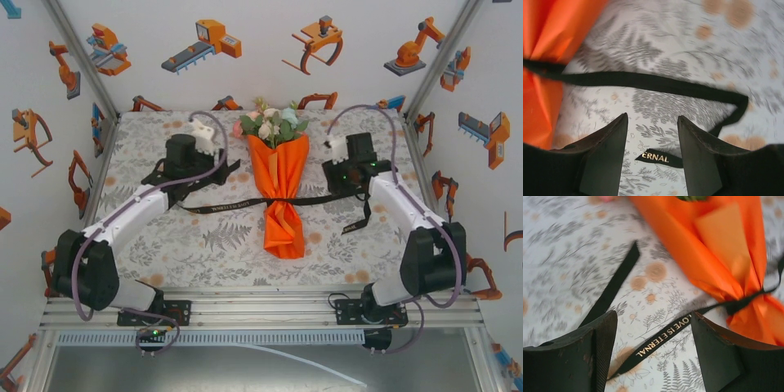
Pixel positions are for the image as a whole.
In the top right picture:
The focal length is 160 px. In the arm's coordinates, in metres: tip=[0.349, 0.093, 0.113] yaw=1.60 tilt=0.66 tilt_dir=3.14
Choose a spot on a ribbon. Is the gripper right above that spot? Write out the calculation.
Ribbon: pixel (657, 81)
Spot straight below the gripper: (651, 95)
Offset right in the picture ≈ 0.009 m
Offset up in the picture ≈ 0.022 m
Picture right, in the arm's axes = (cos(yaw), sin(yaw)) = (cos(1.60), sin(1.60)) = (-0.029, 1.000)
Picture up, in the arm's axes = (-sin(yaw), cos(yaw)) = (-1.000, -0.029)
Move = offset right * picture right + offset up * picture up = 0.009 * (-0.029, 1.000) + 0.022 * (-1.000, -0.029) = (-0.022, 0.008) m
Target = tip + move = (0.349, 0.093) + (-0.022, 0.008) = (0.327, 0.101) m
Distance to move = sqrt((-0.022)^2 + 0.008^2) = 0.023 m
Lined up (within 0.02 m)? 0.023 >= 0.02, so no
